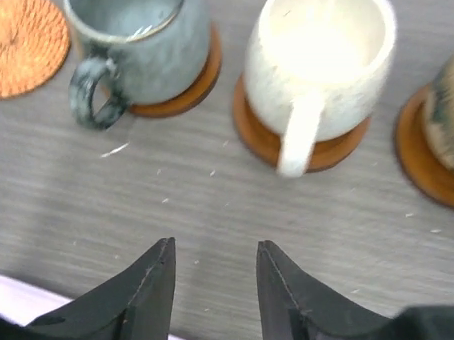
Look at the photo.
how much left or right till im lined up with the brown coaster located at x=13, y=42
Report lengths in millimetres. Answer: left: 183 mm
how much further does the gripper need to advance to be level with the grey-green ceramic cup located at x=136, y=11
Report lengths in millimetres. Answer: approx. 197 mm
Please find the distance between the white cup located at x=324, y=32 and the gripper's fingertips. Report lengths in millimetres. Answer: approx. 178 mm
Is the grey-green ceramic cup located at x=136, y=11 on the gripper's right or left side? Answer: left
